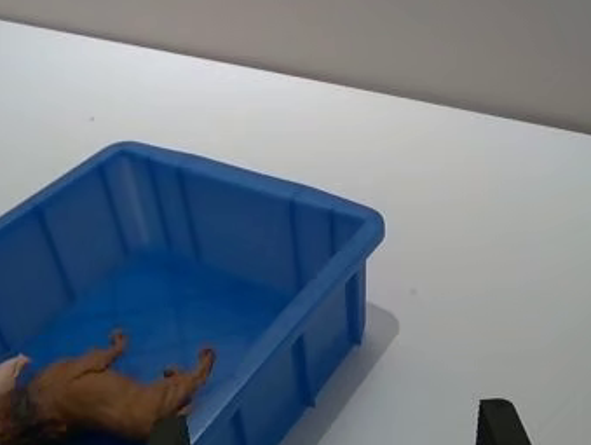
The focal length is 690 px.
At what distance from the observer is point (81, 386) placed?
306mm

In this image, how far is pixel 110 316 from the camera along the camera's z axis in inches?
15.20

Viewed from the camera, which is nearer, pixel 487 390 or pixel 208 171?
pixel 487 390

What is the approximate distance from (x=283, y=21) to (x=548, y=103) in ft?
0.77

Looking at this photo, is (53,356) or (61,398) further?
(53,356)

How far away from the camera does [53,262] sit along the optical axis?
376mm

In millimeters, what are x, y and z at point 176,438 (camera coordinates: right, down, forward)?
(-28, 52, 163)

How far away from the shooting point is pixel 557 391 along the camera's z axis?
0.32m

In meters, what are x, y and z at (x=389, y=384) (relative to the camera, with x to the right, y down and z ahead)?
(0.047, 0.080, 0.335)

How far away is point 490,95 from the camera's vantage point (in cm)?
54.0

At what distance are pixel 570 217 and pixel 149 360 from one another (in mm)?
271

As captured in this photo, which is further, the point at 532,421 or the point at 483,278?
the point at 483,278

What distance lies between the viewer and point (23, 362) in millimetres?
322

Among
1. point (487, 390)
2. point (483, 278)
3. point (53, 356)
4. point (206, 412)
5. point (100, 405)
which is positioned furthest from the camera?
point (483, 278)

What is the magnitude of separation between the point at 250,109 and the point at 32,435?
1.117ft

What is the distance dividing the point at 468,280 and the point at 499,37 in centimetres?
21.5

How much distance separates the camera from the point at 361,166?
0.49 meters

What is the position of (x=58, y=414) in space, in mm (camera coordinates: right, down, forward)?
(-104, 84, 301)

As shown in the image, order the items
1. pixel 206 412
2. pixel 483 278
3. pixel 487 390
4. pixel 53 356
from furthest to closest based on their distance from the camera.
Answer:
pixel 483 278, pixel 53 356, pixel 487 390, pixel 206 412

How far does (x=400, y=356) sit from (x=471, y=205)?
0.14 metres

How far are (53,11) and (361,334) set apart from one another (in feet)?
1.86

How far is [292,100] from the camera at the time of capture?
585 millimetres

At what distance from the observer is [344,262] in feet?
1.00
